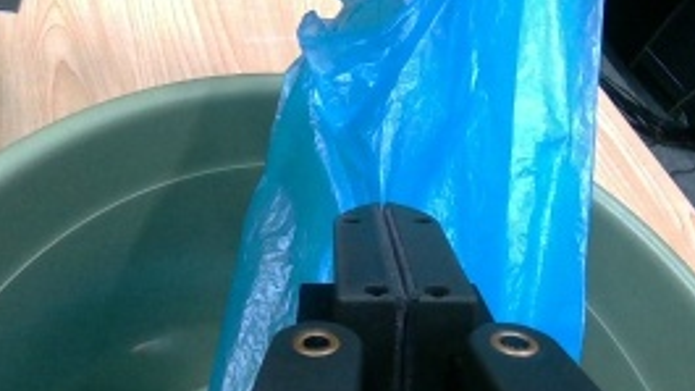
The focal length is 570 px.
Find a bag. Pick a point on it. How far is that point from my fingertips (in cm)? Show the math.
Where the fingertips would meet: at (369, 261), depth ≈ 11.2 cm
Bag: at (478, 85), depth ≈ 13.2 cm
Ahead = object depth − fingertip depth = 13.2 − 11.2 = 2.0 cm
Right of the fingertips ≈ 2.7 cm
Down from the fingertips ≈ -3.9 cm
Straight-line distance = √(ahead² + right² + down²) = √(2.0² + 2.7² + (-3.9)²) = 5.1 cm
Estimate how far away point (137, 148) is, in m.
0.158
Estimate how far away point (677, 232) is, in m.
0.460
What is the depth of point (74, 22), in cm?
45.3
